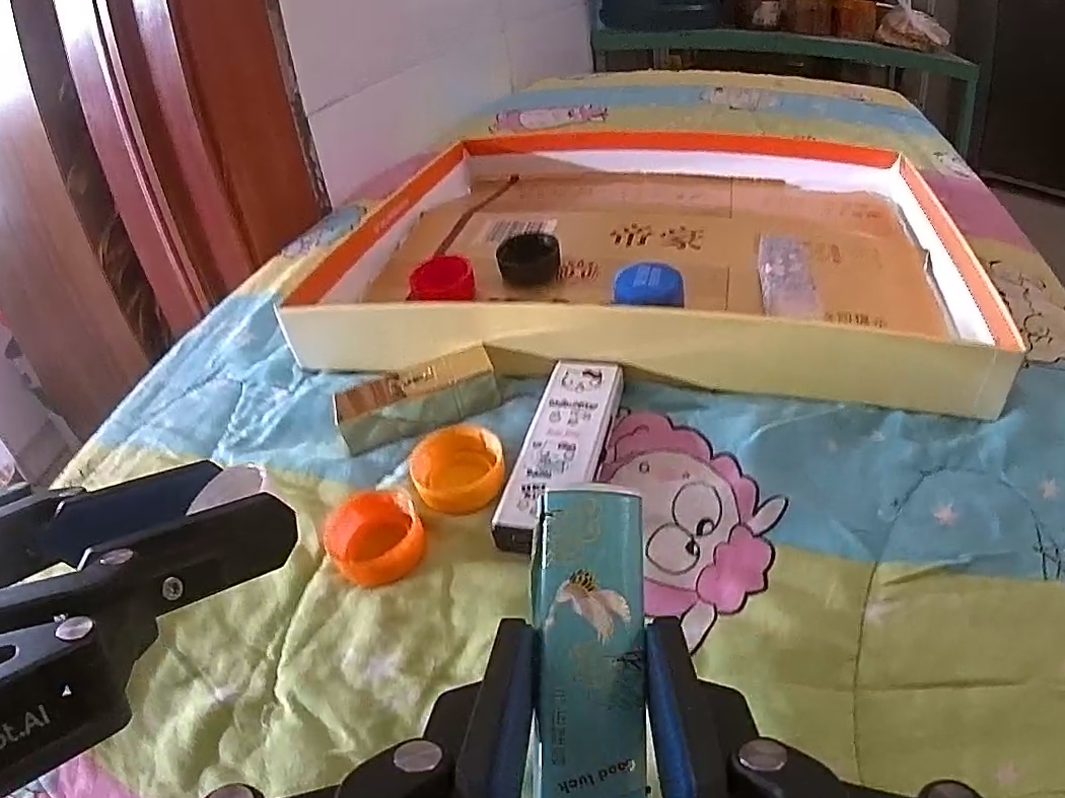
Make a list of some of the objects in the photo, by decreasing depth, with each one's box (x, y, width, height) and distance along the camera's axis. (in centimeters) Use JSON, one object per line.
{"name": "red bottle cap", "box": [408, 255, 68, 46], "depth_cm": 28.0}
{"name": "black bottle cap", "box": [496, 232, 65, 56], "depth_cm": 28.0}
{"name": "blue bottle cap", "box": [613, 263, 72, 44], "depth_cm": 25.1}
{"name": "shallow cardboard box", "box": [278, 130, 747, 290], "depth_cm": 23.5}
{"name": "clear plastic object", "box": [758, 234, 66, 86], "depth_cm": 23.1}
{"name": "green small box", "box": [334, 346, 168, 109], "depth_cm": 21.4}
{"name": "orange plastic ring", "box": [409, 424, 96, 91], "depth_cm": 20.2}
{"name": "white small box", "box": [492, 361, 131, 195], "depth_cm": 19.6}
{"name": "orange plastic ring", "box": [322, 490, 104, 98], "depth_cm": 18.7}

